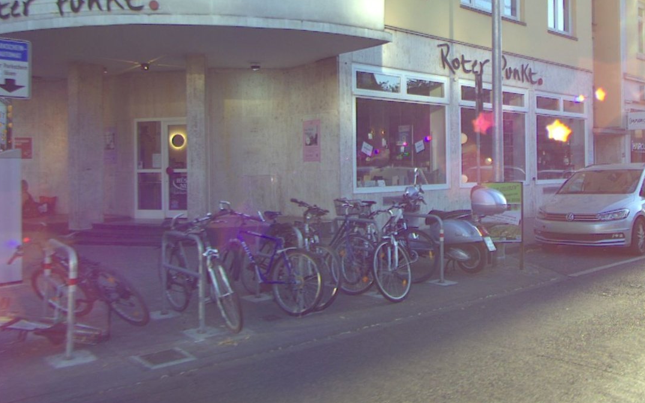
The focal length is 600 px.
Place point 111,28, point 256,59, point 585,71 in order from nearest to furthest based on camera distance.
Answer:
point 111,28 → point 256,59 → point 585,71

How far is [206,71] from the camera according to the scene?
12.9m

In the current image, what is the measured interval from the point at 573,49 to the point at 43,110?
15123mm

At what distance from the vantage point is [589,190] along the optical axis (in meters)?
11.3

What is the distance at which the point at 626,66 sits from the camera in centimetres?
2059

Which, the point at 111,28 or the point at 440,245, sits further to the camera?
the point at 111,28

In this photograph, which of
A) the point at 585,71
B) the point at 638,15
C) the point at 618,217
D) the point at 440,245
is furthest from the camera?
the point at 638,15

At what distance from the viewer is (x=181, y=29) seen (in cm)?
973

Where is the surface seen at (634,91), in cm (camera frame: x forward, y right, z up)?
(2111, 1109, 377)

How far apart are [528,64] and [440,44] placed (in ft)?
12.8

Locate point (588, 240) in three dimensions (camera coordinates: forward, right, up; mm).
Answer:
(10468, 4608, -647)

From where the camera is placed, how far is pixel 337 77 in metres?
11.8

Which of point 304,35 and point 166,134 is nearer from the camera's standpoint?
point 304,35

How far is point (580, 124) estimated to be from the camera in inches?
804

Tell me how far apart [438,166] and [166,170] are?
21.1 ft

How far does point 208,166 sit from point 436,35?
6018 mm

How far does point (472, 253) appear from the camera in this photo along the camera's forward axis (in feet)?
27.4

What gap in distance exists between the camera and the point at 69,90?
1208cm

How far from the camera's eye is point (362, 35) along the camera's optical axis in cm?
1023

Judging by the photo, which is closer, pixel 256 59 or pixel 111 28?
pixel 111 28

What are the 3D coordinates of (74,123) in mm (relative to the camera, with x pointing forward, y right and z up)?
(12060, -5085, 1543)

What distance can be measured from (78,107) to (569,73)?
13920 millimetres

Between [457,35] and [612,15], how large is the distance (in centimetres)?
964
